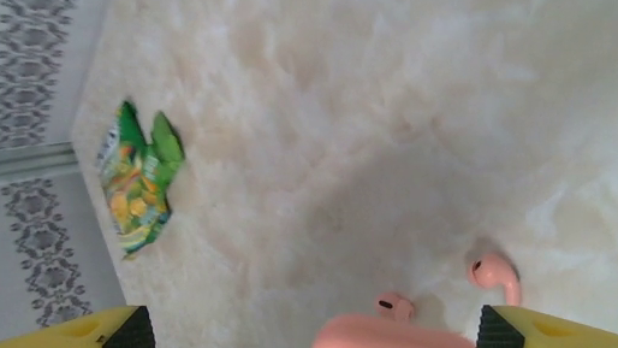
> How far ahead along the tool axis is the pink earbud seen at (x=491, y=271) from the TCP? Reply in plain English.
Around 10.0 cm forward.
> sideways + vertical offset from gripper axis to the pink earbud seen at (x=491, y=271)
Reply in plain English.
It's 8.0 cm right and 7.0 cm down.
